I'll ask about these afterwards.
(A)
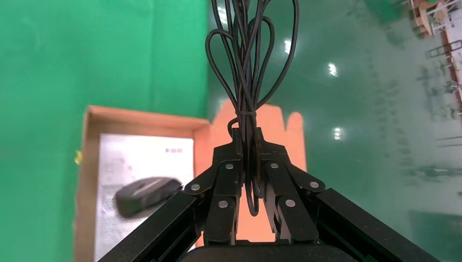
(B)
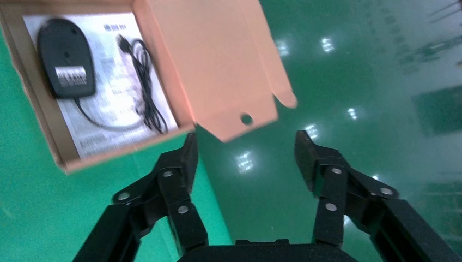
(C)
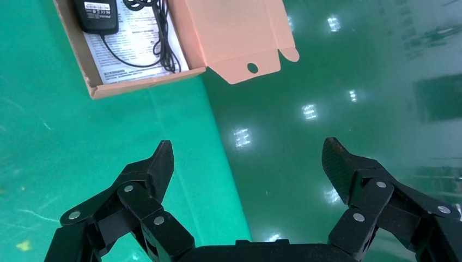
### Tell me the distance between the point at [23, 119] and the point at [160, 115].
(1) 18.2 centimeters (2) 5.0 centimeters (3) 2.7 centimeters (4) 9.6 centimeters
(1) 18.2 centimeters

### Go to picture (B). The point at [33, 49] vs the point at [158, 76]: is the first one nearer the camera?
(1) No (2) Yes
(2) Yes

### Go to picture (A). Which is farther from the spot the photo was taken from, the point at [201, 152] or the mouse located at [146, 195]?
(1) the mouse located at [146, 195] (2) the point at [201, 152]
(2) the point at [201, 152]

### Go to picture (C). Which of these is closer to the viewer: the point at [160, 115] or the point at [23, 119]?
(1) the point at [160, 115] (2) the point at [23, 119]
(2) the point at [23, 119]

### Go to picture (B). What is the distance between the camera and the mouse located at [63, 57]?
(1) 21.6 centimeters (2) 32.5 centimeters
(2) 32.5 centimeters

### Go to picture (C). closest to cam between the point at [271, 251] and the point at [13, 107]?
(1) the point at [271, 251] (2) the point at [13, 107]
(1) the point at [271, 251]

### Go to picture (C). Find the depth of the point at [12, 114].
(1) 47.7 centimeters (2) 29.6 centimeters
(2) 29.6 centimeters

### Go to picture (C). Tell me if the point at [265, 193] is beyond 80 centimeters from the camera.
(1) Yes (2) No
(2) No

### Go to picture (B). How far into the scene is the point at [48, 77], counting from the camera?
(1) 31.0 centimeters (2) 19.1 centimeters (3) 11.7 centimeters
(1) 31.0 centimeters

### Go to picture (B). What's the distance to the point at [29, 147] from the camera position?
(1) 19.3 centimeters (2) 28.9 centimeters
(2) 28.9 centimeters

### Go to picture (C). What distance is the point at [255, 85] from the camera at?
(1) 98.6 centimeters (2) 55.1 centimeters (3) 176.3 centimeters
(2) 55.1 centimeters

